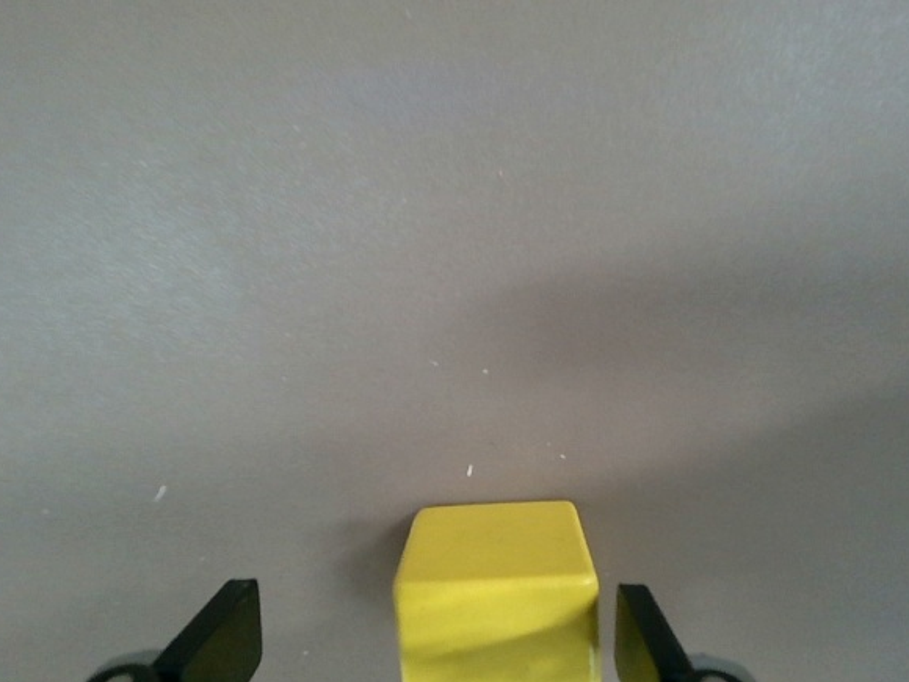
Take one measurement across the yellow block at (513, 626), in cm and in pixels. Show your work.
Physical span ≈ 4.8 cm
Edge pixels: (397, 629), (598, 625)
Span in the image = sqrt((598 - 397)^2 + (629 - 625)^2) = 201 px
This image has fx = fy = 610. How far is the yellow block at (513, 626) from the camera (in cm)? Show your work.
Depth = focal length * physical span / span in the image = 610 * 4.8 / 201 = 14.6 cm
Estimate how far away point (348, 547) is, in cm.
19.5
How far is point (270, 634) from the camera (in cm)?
20.1
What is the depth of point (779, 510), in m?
0.188
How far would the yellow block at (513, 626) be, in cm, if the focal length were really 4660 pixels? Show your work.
Depth = focal length * physical span / span in the image = 4660 * 4.8 / 201 = 111.3 cm
